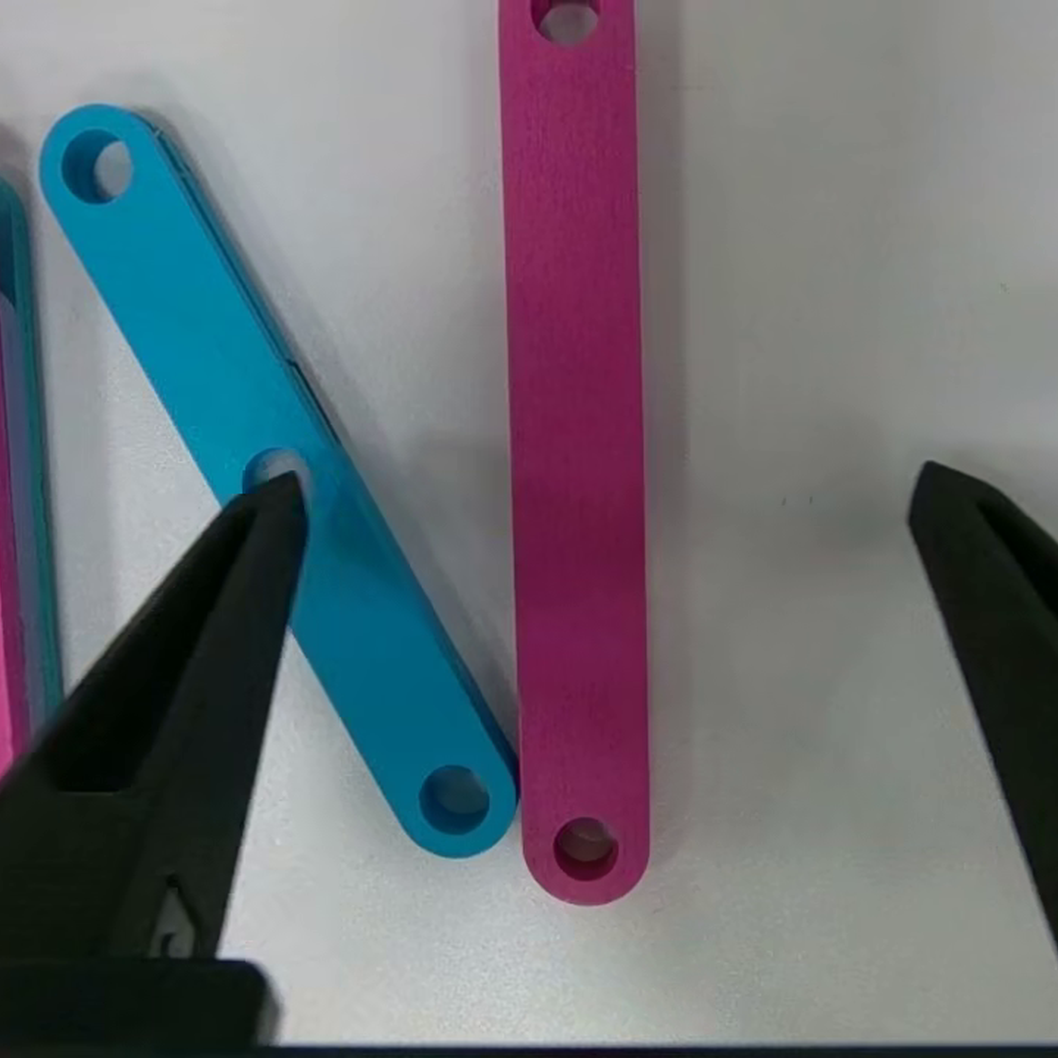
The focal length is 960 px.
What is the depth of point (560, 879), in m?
0.13
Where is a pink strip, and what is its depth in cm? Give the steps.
Location: (569, 93)
Edges: (512, 452), (643, 449)
Apparent size = √((643 − 512)² + (452 − 449)²) = 131 px
Actual size ≈ 1.7 cm
Depth = focal length × actual size ÷ apparent size = 960 × 1.7 ÷ 131 = 12.5 cm
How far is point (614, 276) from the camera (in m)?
0.12
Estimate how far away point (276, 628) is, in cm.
11.4
